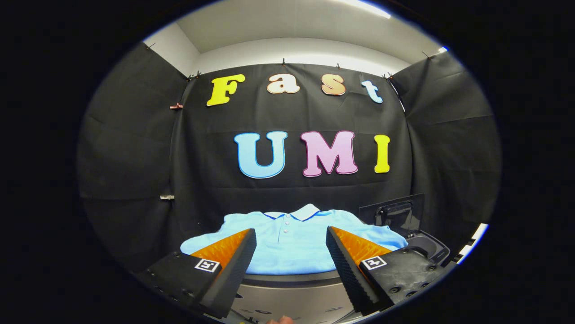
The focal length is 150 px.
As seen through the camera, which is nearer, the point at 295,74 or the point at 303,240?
the point at 303,240

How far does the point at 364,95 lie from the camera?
1028 mm

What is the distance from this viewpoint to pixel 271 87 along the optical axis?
1023mm

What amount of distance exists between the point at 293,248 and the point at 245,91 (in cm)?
123.6

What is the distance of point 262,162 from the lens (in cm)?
98.4

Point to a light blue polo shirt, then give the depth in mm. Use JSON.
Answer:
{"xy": [292, 245], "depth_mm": 294}

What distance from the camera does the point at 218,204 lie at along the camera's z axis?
96.7cm

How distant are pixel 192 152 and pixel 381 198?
1.552 meters

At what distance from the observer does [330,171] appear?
985 mm

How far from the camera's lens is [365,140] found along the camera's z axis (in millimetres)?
1004

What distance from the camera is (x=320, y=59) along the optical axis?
1061 millimetres

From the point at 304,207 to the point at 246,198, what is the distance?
0.603 m

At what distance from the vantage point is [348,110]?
101.7 cm

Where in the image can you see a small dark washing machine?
(426, 249)

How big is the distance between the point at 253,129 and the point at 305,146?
0.394 meters

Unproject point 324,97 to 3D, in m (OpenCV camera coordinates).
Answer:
(0.258, -0.637, 1.019)

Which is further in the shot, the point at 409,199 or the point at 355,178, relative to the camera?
the point at 355,178

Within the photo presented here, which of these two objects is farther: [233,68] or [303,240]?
[233,68]

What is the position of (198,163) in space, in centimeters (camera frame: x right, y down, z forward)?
(-71.4, -3.8, 97.2)
